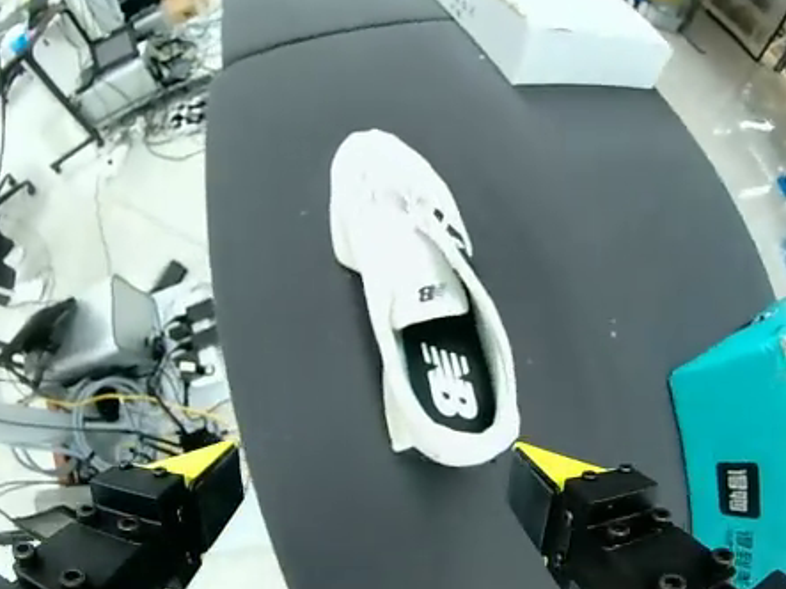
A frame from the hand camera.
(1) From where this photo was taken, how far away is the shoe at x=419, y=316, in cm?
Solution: Approx. 22.9 cm.
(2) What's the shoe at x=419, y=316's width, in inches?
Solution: Approx. 2.9 in.
